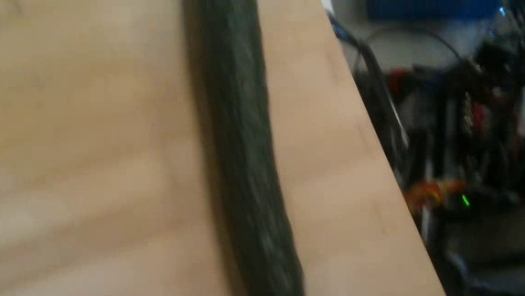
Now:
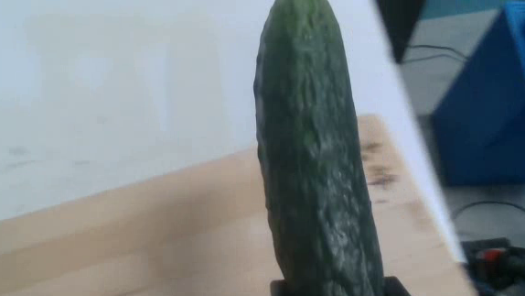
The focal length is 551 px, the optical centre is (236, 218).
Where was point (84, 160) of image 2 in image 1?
out of view
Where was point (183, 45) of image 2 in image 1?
out of view
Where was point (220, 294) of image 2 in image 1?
[78, 40]
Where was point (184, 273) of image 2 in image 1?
[38, 17]
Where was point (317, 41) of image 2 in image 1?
out of view
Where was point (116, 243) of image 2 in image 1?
out of view
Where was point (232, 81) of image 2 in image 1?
out of view
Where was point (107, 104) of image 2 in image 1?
out of view
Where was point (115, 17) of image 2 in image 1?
out of view
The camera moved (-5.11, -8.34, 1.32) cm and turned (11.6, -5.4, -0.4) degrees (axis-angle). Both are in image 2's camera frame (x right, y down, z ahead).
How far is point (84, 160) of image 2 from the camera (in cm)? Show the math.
Match in image 1: out of view, so can't triangulate
Estimated depth ≈ 37.3 cm
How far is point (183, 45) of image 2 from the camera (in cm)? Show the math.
Match in image 1: out of view, so can't triangulate
Estimated depth ≈ 41.3 cm
